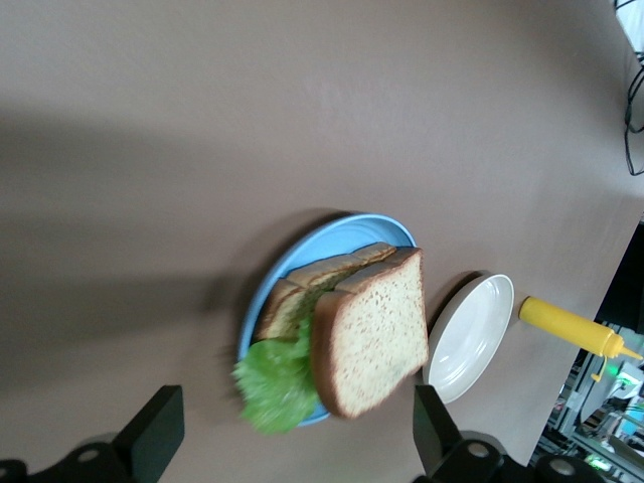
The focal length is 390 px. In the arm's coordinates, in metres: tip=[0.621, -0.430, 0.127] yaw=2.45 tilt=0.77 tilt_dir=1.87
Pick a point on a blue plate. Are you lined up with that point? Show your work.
Blue plate: pixel (340, 236)
Going straight down, the gripper lands at: (184, 273)
Gap right in the picture ≈ 0.128 m
Gap up in the picture ≈ -0.012 m (as if seen from straight overhead; perspective puts the point's pixel above the landing spot)
Picture right, in the arm's axes = (cos(yaw), sin(yaw)) = (cos(2.45), sin(2.45)) = (-0.770, 0.638)
Picture up, in the arm's axes = (-sin(yaw), cos(yaw)) = (-0.638, -0.770)
Move = gap right · picture right + gap up · picture up = 0.128 · (-0.770, 0.638) + (-0.012) · (-0.638, -0.770) = (-0.091, 0.091) m
Target = tip + move = (0.621, -0.430) + (-0.091, 0.091) = (0.530, -0.339) m
Distance to move = √((-0.091)² + 0.091²) = 0.129 m
Lined up (within 0.02 m)? 0.129 ≥ 0.02, so no
